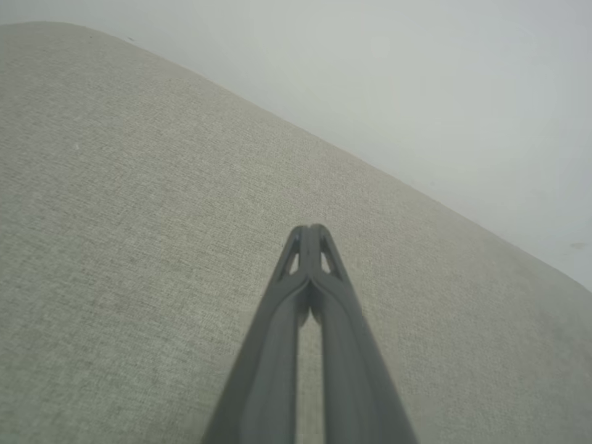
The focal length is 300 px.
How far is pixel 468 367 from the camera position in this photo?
247mm

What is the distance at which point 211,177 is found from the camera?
27.3 cm

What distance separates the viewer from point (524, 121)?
21.72 inches

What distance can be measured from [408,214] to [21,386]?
0.374 m

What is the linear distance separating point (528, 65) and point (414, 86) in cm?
20.4

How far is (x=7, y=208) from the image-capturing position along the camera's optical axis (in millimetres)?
184

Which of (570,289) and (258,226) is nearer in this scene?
(258,226)

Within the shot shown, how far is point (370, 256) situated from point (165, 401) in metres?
0.199

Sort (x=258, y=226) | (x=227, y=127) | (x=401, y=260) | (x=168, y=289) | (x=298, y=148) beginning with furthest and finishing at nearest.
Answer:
(x=298, y=148), (x=227, y=127), (x=401, y=260), (x=258, y=226), (x=168, y=289)

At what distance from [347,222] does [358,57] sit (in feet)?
1.234

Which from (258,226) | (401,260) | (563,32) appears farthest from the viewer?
(563,32)

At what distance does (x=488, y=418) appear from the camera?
0.223m

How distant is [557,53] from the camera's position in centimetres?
47.4

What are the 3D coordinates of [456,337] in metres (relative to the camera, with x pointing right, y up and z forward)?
(0.144, -0.105, 0.264)

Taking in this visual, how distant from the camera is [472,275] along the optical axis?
349mm

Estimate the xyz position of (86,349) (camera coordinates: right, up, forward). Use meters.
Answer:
(-0.102, -0.062, 0.154)

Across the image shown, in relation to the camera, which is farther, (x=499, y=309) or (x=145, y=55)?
(x=145, y=55)

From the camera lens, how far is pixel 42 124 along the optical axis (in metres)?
0.238

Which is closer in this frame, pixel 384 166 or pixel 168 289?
pixel 168 289

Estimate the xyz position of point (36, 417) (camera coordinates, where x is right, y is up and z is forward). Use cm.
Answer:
(-11.1, -8.3, 13.3)

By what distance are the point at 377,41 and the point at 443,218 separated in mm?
333

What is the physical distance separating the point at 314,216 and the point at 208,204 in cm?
10.1

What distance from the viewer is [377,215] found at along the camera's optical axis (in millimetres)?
349
